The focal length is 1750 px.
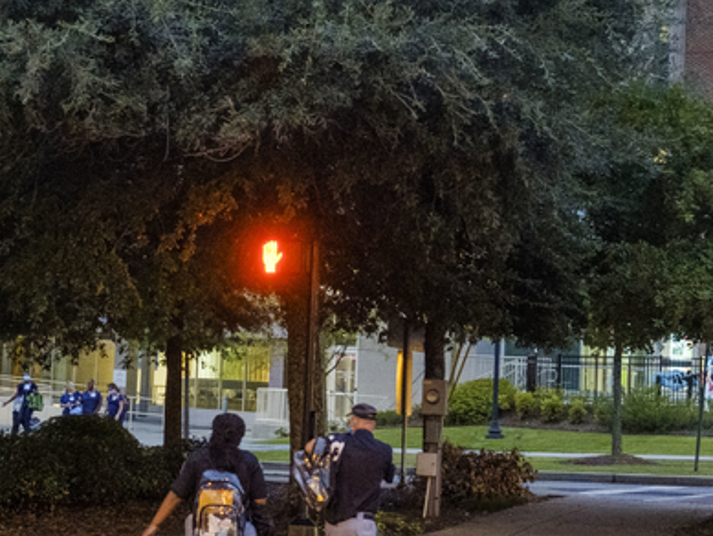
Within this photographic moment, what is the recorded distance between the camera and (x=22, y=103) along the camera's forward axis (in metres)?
13.4

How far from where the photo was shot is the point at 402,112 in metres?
13.7

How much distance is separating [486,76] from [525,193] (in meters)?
1.83

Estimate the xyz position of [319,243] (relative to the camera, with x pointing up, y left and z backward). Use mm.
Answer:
(233, 345, -16390)

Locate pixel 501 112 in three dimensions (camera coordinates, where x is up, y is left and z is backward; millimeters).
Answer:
(1241, -1156, -14046)

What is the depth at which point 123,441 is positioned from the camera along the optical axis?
20.0 meters

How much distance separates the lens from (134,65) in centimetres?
1358

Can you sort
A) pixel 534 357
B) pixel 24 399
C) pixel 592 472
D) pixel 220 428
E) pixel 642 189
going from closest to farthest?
pixel 220 428, pixel 642 189, pixel 592 472, pixel 24 399, pixel 534 357

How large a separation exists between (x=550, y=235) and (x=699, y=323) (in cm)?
233

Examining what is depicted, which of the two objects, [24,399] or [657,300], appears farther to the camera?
[24,399]

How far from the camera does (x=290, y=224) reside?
53.5ft

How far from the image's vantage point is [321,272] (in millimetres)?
18462

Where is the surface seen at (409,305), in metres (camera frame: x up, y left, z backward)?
(-0.40, -0.57, -19.22)

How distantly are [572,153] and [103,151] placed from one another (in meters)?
3.98

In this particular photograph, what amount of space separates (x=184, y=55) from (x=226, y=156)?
4.16 feet

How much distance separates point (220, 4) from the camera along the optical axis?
13.7 m

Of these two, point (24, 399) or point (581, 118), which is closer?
point (581, 118)

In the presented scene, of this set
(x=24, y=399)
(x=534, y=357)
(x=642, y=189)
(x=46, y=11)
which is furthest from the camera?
(x=534, y=357)

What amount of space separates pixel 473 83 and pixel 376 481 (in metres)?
3.78

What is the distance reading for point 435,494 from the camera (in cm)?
1801

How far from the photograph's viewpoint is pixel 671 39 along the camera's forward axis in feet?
61.7

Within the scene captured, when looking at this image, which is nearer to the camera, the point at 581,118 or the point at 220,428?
the point at 220,428

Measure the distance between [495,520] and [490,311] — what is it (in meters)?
2.20
